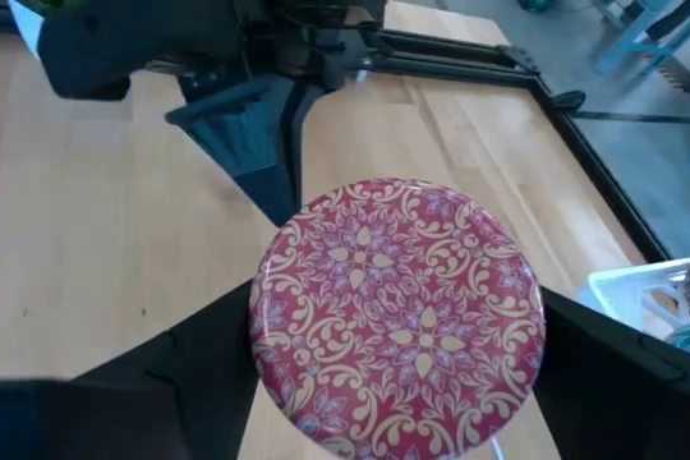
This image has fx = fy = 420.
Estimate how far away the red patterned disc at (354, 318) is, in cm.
8.4
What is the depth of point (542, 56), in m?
2.78
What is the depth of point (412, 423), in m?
0.07
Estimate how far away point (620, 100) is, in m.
2.82
